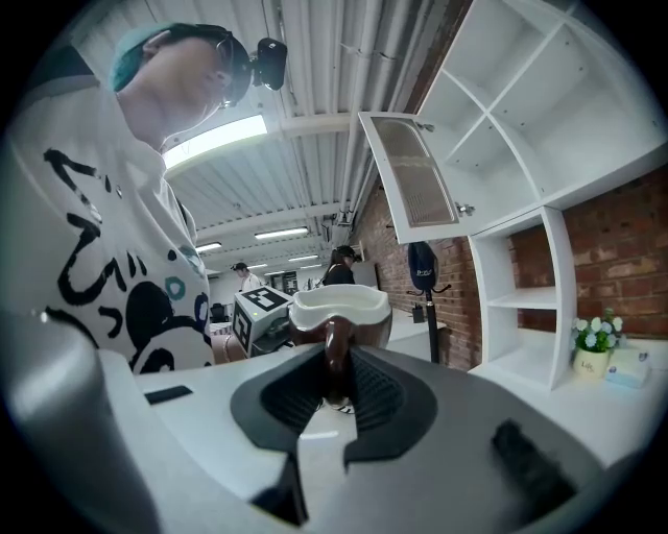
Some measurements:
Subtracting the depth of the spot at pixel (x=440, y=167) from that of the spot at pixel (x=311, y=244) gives three hundred eighty-three centimetres.
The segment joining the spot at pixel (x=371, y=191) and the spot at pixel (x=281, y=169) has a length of one hundred forty-five centimetres.
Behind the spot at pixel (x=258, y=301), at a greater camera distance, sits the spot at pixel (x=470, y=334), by sixty-one centimetres.
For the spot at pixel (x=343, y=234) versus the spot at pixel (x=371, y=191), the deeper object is the spot at pixel (x=343, y=234).
